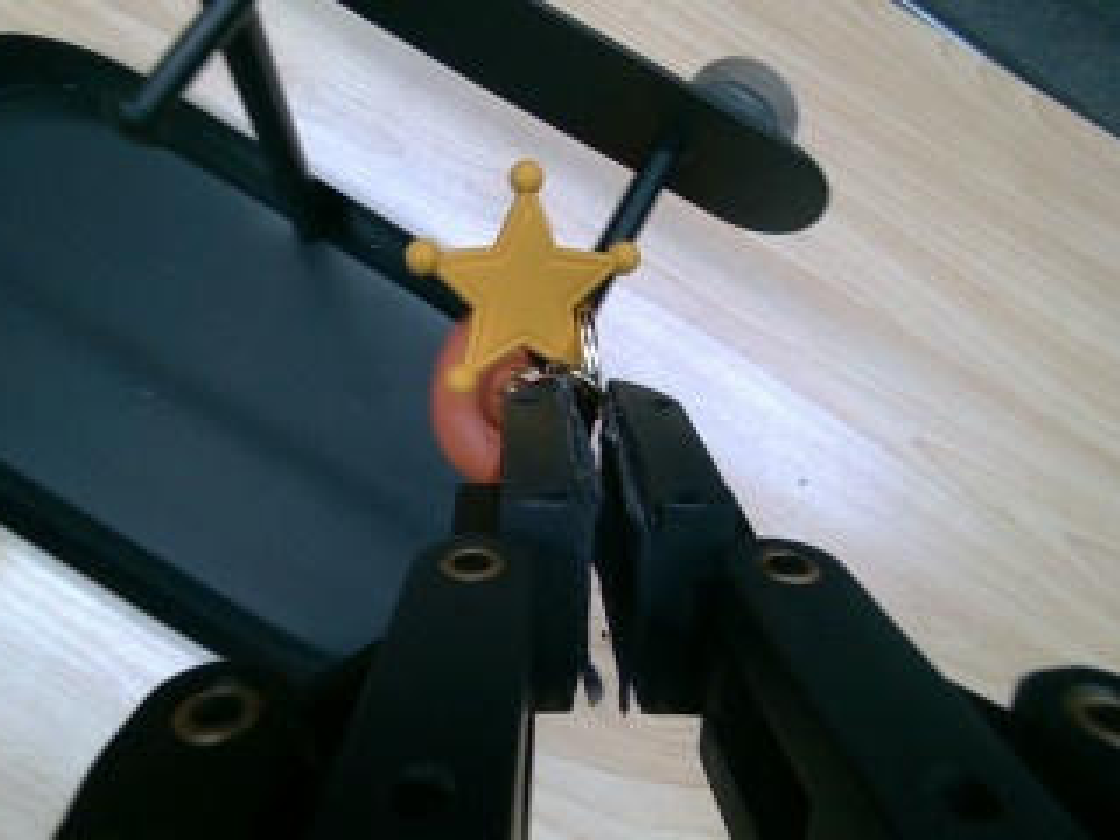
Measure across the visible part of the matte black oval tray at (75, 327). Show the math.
Physical size ≈ 16.4 cm
Edge pixels: (9, 522), (243, 136)
Size in the image = √((243 - 9)² + (522 - 136)²) = 451 px
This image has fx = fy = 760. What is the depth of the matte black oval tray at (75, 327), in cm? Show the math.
Distance from the camera = focal length · physical size / size in the image = 760 · 16.4 / 451 = 27.6 cm
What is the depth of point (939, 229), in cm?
32.4
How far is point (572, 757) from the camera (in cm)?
28.0
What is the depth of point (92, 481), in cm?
27.2
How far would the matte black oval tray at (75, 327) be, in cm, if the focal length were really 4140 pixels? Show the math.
Distance from the camera = focal length · physical size / size in the image = 4140 · 16.4 / 451 = 150.5 cm
